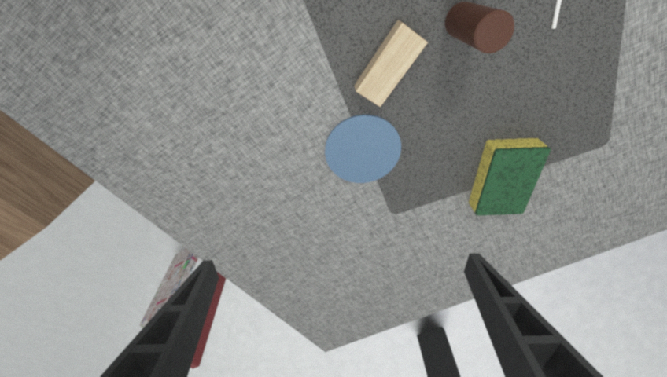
From where the picture was taken, the cylinder seen at <480, 26> is about 0.256 m away.
Of the block seen at <389, 63> and the coaster seen at <362, 148>, the camera is farther from the coaster.
Given the surface at <270, 71> and the sponge seen at <507, 176>, the farther one from the lens is the sponge seen at <507, 176>.
The estimated depth of the surface at <459, 301> from the camera is 0.612 m.
From the lens, the surface at <70, 43> is about 0.326 m away.
